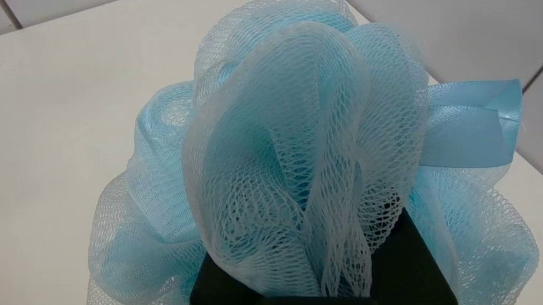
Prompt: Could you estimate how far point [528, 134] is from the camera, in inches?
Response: 14.0 inches

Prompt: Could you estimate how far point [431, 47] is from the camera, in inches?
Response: 16.6 inches

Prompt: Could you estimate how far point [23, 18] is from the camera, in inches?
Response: 18.3 inches

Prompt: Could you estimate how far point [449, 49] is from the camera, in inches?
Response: 15.8 inches

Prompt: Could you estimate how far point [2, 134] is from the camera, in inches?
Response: 14.7 inches

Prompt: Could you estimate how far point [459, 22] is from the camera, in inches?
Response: 14.8 inches

